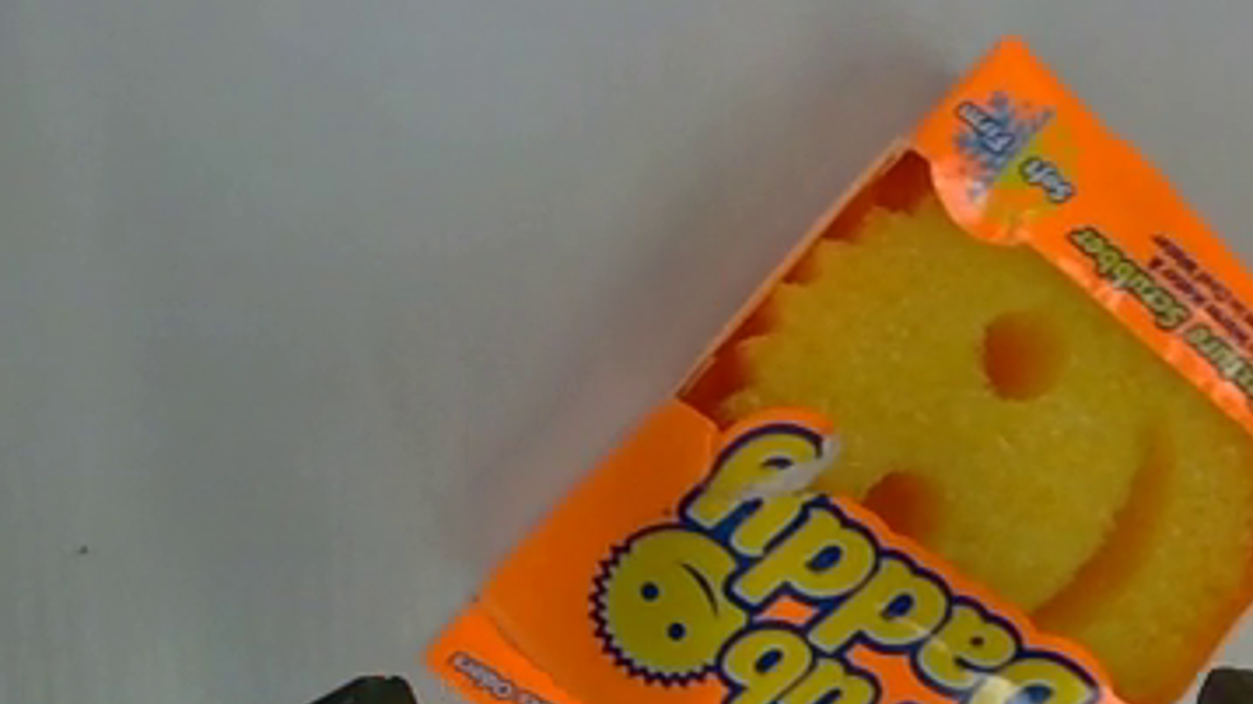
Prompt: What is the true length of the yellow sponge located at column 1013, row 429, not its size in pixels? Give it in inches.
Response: approximately 3.9 in

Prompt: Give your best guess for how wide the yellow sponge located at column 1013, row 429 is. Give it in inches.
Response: approximately 2.0 in

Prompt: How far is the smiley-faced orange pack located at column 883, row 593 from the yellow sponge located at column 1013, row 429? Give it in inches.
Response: approximately 1.5 in

